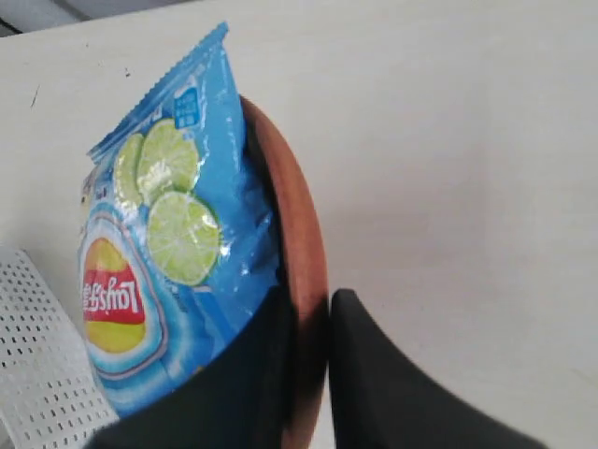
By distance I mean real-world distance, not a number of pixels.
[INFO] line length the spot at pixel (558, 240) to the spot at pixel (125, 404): 21.8 cm
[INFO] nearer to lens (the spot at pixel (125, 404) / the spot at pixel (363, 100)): The spot at pixel (125, 404)
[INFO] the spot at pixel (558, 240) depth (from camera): 24.2 cm
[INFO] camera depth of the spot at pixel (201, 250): 11.6 cm
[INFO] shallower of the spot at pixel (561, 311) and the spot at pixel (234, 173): The spot at pixel (234, 173)
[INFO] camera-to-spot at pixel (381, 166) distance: 28.7 cm
